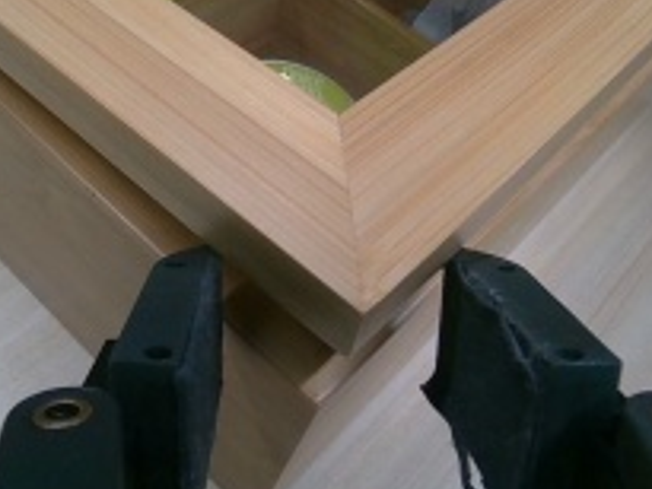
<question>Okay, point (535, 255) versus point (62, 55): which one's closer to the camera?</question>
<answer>Closer: point (62, 55)</answer>
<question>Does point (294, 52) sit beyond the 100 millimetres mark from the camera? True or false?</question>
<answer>true</answer>
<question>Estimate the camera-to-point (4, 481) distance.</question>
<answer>Approximately 57 millimetres.</answer>
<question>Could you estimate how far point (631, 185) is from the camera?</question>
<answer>253 millimetres from the camera.</answer>
